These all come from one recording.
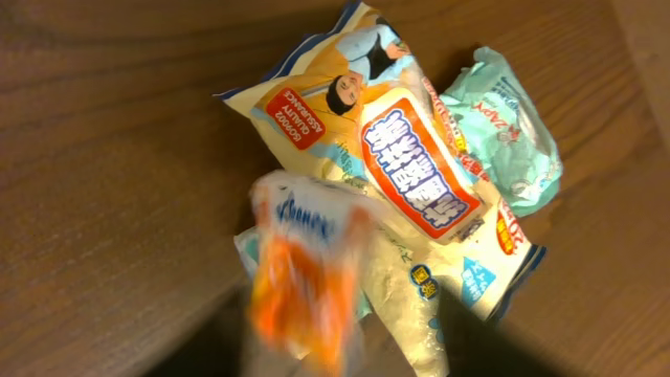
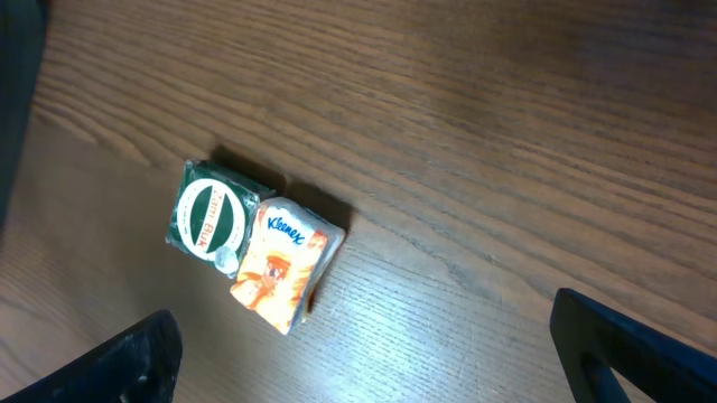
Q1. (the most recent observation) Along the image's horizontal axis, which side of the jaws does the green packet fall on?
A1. Left

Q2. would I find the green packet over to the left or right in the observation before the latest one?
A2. Right

